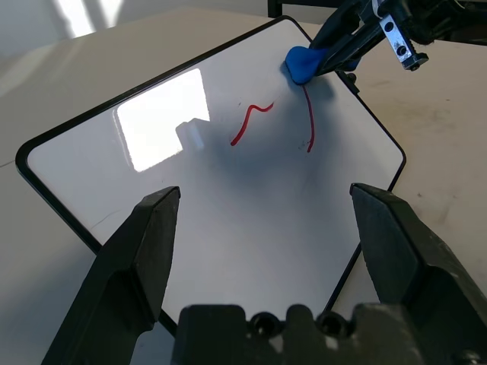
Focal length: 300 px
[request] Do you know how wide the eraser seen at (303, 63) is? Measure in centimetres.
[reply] Around 3.3 centimetres
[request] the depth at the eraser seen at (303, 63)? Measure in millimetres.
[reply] Around 290 millimetres
